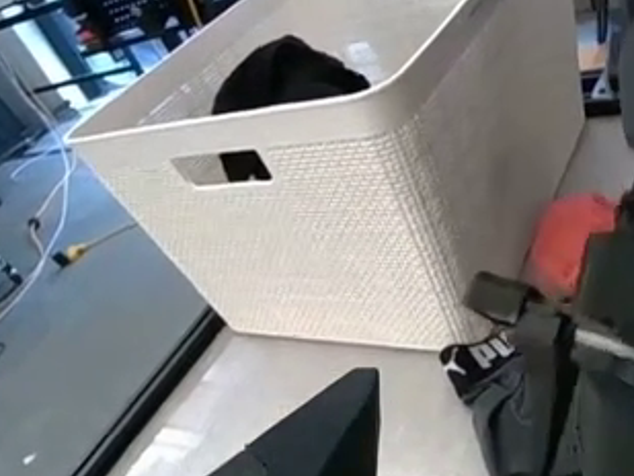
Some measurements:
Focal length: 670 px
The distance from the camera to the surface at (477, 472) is 397 millimeters.
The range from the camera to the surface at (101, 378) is 2321 millimeters.
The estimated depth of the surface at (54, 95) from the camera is 4706 millimeters.
